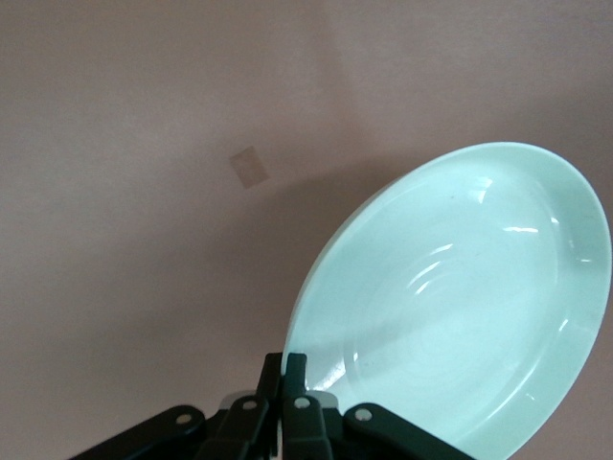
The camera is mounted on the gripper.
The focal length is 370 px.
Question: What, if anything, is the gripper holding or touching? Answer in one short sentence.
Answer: The gripper is holding a pale green plate by its rim.

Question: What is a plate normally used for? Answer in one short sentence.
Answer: It is normally used for serving or eating food.

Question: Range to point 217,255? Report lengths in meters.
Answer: ~0.339 meters.

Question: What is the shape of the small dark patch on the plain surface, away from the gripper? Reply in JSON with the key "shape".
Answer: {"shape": "rectangle"}

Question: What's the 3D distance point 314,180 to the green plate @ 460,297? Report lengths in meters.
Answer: ~0.165 meters.

